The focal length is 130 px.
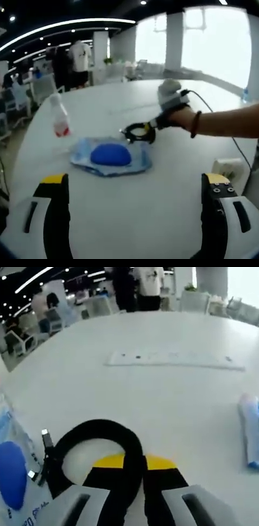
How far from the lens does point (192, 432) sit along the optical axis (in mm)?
131

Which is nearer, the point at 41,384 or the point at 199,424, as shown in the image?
the point at 199,424

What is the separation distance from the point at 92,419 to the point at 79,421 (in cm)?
2.9

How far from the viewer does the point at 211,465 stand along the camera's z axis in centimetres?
10.0

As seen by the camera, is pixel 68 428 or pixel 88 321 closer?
pixel 68 428

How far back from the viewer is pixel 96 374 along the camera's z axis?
0.772ft

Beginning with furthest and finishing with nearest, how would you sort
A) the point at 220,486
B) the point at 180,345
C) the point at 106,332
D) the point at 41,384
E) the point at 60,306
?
the point at 60,306 > the point at 106,332 > the point at 180,345 > the point at 41,384 > the point at 220,486

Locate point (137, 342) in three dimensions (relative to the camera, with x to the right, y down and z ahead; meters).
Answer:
(0.018, -0.135, 0.319)

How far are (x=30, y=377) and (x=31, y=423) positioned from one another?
0.607 feet

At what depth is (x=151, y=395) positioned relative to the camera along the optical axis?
18.0 cm

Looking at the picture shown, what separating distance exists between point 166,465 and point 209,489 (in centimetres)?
5.6

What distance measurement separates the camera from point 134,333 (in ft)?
1.240

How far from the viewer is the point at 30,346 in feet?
5.875

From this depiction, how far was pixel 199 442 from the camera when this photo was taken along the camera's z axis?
12.1 cm

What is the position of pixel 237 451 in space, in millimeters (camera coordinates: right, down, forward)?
(116, 60, 100)

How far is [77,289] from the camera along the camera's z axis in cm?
216.8

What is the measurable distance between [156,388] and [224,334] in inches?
14.96

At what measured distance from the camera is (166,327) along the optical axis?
39.8 centimetres

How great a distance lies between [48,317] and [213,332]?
108.47 inches

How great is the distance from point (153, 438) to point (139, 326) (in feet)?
1.382

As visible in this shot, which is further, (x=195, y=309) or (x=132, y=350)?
(x=195, y=309)

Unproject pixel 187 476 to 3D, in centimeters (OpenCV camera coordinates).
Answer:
(5.2, 7.3, 9.9)

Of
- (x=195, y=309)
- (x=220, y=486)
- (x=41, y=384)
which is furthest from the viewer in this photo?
(x=195, y=309)
